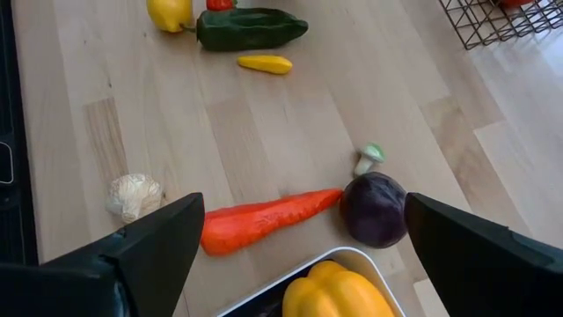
> Can you confirm the jaws are lined up with the carrot at (268,220) to within 5 centimetres?
no
> Along the gripper's pointing direction, how far is the fingertip plane from the carrot at (268,220)?
Close to 12.8 centimetres.
